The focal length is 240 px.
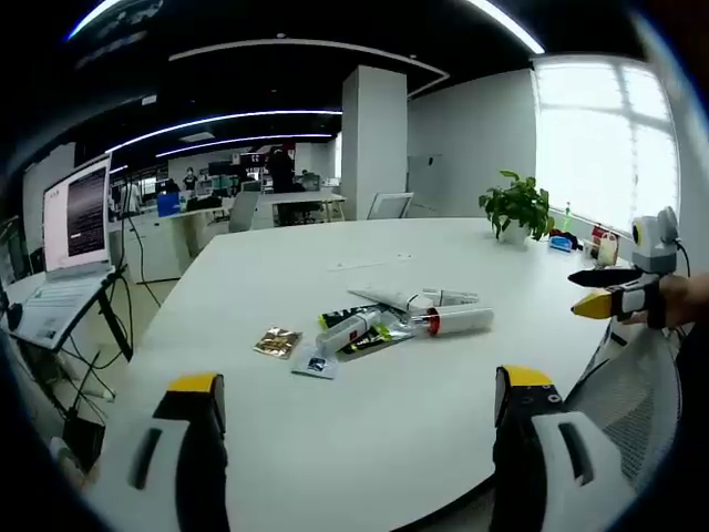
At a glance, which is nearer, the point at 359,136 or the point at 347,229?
the point at 347,229

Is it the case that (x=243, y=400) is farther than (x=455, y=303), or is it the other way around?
(x=455, y=303)

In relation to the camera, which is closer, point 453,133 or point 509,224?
point 509,224

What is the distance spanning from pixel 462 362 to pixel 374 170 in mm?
2937

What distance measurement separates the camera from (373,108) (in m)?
2.551

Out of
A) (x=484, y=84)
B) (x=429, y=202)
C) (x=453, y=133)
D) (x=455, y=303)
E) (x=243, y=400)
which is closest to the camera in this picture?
(x=243, y=400)

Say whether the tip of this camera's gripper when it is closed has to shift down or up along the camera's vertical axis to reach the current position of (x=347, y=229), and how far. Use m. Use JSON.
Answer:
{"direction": "up", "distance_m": 0.213}

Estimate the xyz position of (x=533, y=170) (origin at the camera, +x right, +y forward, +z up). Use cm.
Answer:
(188.8, 185.8, 102.7)

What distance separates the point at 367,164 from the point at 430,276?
2596 millimetres

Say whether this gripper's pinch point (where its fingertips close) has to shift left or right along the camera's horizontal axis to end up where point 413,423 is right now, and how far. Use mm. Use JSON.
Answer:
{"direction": "right", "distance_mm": 65}

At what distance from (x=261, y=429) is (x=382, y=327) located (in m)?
0.256

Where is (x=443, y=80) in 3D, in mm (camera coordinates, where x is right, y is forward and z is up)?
(1300, 2592, 2844)

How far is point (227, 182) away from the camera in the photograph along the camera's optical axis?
14.828 ft

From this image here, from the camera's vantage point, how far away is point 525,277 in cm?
59.2

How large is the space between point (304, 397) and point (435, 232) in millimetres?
993

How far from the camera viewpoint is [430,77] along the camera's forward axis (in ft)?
8.800

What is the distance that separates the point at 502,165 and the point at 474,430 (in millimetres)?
2901

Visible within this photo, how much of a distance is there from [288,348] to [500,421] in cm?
33.0

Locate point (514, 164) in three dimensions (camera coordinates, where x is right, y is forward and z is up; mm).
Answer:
(1778, 2063, 1148)

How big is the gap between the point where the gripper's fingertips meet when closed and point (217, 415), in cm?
8.0

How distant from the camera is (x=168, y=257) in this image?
1.914m

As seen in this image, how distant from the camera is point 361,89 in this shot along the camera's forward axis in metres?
2.391

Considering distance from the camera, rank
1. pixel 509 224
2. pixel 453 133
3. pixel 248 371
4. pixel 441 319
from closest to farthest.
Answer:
pixel 248 371 < pixel 441 319 < pixel 509 224 < pixel 453 133

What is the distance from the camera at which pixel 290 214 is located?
136.98 inches

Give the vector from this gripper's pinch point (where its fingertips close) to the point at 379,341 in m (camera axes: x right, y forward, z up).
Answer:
(0.035, 0.234, -0.072)

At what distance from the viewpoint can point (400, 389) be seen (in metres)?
0.272

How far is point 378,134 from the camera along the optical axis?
107.09 inches
